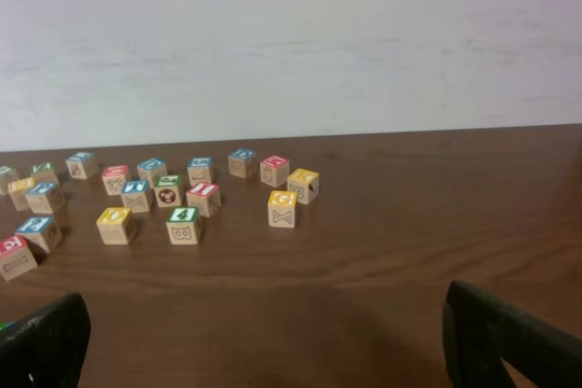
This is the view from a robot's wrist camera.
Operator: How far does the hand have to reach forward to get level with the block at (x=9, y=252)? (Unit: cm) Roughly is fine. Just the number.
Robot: 21
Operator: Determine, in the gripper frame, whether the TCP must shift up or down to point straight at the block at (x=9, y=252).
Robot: down
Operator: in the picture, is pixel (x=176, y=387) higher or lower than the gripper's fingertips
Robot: lower
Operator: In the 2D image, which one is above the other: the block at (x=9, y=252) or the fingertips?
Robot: the block at (x=9, y=252)
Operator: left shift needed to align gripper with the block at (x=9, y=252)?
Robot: yes
